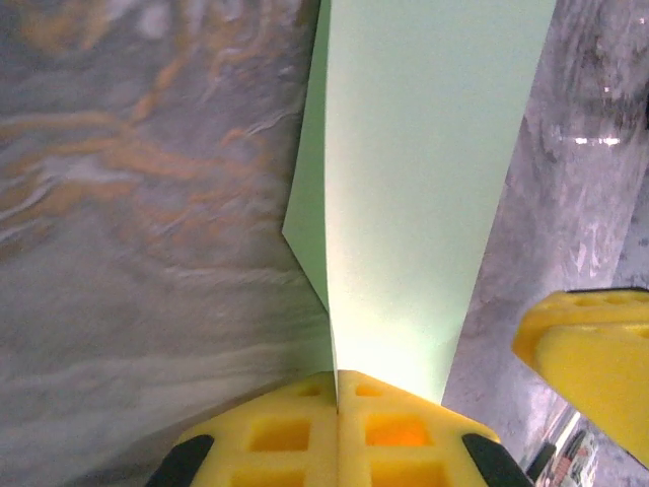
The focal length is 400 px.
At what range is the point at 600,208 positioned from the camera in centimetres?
31.2

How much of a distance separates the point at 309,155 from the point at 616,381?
0.104m

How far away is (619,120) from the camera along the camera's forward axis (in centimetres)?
28.0

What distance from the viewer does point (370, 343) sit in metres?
0.110

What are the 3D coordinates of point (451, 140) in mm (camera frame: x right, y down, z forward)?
(35, -30, 115)

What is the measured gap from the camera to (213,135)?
0.063 m

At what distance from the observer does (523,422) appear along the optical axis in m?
0.302

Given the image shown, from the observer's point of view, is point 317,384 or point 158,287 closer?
point 158,287

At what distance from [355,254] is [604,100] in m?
0.232

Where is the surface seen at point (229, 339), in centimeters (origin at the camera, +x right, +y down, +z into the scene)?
(-1.9, 1.8, 7.5)

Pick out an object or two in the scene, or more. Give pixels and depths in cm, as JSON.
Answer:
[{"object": "paper", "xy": [416, 183], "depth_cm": 10.6}]

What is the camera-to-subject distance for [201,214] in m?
0.065

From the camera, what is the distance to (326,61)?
75 millimetres

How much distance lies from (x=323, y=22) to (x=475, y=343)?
0.488 ft

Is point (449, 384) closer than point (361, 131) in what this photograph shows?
No

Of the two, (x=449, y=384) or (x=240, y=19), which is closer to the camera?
(x=240, y=19)

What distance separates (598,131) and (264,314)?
10.25 inches

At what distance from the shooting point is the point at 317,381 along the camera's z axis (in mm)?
83
